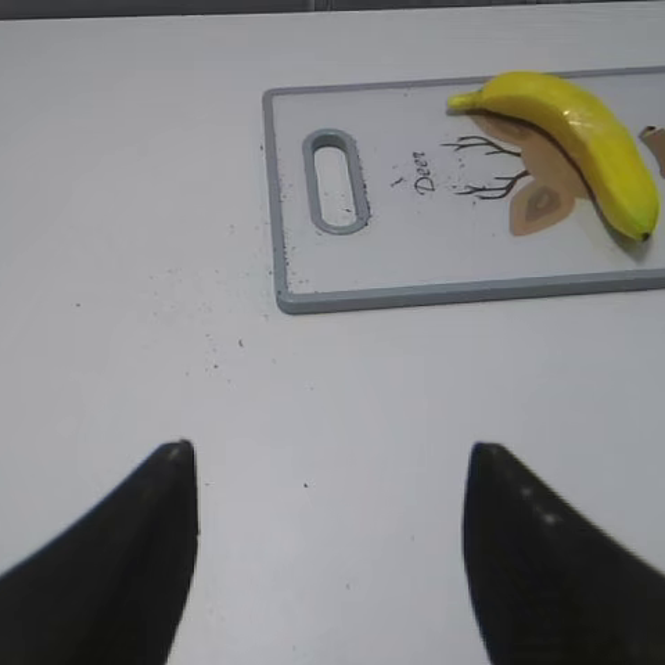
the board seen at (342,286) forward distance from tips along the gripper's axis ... 29.8 centimeters
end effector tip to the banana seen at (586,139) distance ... 40.6 centimeters
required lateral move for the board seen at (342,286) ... right
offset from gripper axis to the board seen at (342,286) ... right by 1.1 centimeters and down by 5.9 centimeters
